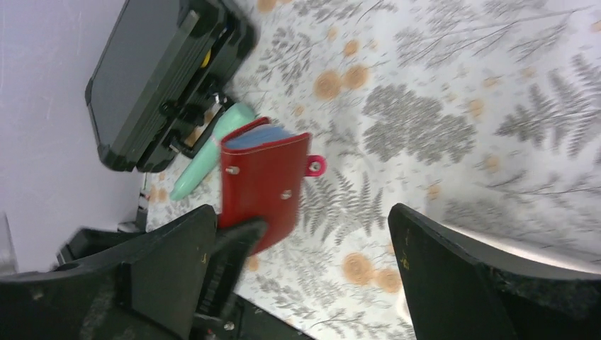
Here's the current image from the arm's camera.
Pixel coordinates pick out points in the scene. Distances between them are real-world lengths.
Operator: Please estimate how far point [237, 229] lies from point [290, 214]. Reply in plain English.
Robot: The segment joining point [237, 229] and point [290, 214] has a length of 57 mm.
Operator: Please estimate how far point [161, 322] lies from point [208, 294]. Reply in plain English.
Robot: The segment joining point [161, 322] and point [208, 294] has a length of 139 mm.
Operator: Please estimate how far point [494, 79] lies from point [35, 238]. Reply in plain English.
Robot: The segment joining point [494, 79] and point [35, 238] has a length of 784 mm.
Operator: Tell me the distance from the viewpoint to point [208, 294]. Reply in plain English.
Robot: In camera coordinates, point [208, 294] has a depth of 223 mm.
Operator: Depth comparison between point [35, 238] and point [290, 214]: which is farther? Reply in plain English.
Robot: Of point [35, 238] and point [290, 214], the one farther from the camera is point [35, 238].
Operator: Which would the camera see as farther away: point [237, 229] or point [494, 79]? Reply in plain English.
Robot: When point [237, 229] and point [494, 79] are compared by camera distance, the farther is point [494, 79].
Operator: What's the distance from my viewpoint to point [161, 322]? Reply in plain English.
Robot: The range from the camera to point [161, 322] is 94 mm.
